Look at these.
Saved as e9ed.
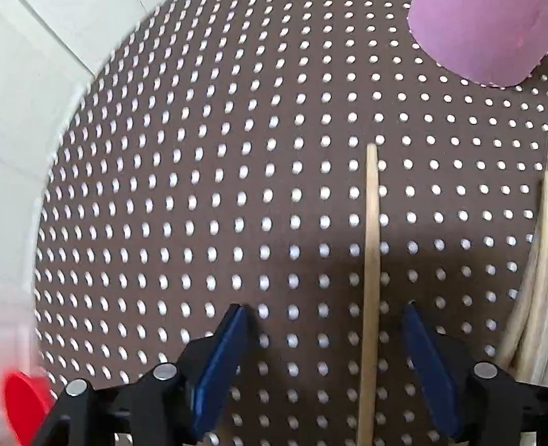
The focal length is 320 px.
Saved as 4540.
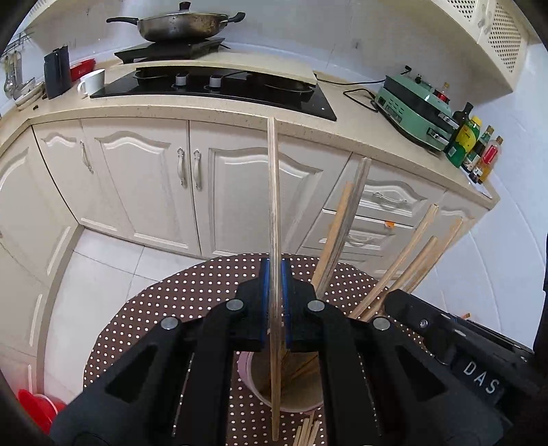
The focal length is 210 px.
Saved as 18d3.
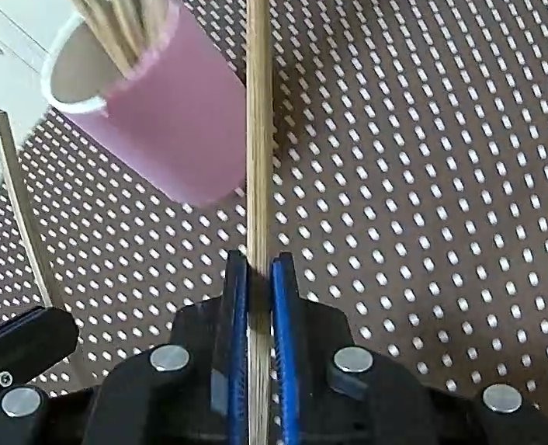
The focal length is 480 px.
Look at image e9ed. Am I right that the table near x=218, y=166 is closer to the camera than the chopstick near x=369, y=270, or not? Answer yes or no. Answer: no
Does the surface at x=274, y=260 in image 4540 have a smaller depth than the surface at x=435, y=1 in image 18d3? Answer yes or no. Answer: yes
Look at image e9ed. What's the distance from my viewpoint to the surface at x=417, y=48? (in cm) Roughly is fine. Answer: 13
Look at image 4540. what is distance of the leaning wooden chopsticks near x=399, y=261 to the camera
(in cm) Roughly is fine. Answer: 13
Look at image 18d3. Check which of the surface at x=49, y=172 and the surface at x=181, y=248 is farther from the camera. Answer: surface at x=49, y=172
